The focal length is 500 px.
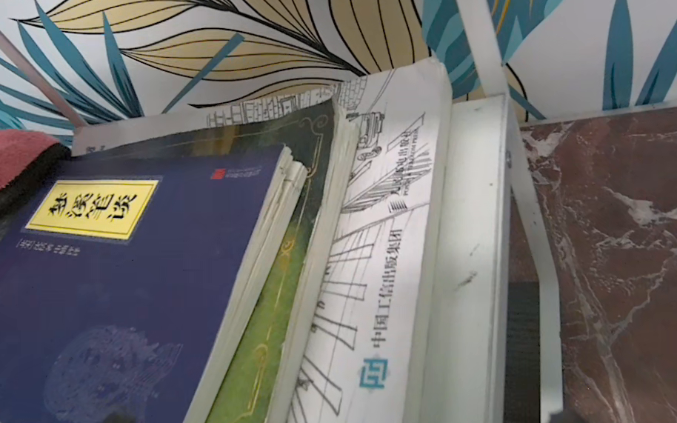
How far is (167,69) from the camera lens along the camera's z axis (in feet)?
1.804

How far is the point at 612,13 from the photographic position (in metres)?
0.388

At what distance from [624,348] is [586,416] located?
0.047 metres

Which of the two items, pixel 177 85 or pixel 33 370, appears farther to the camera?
pixel 177 85

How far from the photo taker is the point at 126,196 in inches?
9.88

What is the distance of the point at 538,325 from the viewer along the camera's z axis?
0.340 metres

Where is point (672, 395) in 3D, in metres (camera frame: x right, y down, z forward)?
(0.190, 0.095, 0.297)

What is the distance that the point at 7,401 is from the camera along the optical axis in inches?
8.09

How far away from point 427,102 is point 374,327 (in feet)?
0.347

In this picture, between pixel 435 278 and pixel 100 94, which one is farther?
pixel 100 94

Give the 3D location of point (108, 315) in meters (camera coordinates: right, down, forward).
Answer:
(-0.094, 0.038, 0.209)

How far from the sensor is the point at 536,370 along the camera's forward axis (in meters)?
0.325

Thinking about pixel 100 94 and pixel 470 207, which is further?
pixel 100 94

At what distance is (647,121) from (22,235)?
1.490 ft

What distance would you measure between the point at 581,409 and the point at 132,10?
1.664ft

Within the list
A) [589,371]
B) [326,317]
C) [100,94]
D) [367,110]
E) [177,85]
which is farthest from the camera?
[100,94]

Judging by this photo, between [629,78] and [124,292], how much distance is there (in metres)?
0.429

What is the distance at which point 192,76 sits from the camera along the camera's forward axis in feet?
1.801

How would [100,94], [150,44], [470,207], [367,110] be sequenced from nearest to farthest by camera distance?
[470,207] < [367,110] < [150,44] < [100,94]

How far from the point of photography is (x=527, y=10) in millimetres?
403

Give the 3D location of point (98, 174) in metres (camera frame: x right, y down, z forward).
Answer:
(-0.132, -0.020, 0.275)

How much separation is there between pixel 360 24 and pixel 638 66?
243mm

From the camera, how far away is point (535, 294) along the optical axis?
0.351 metres
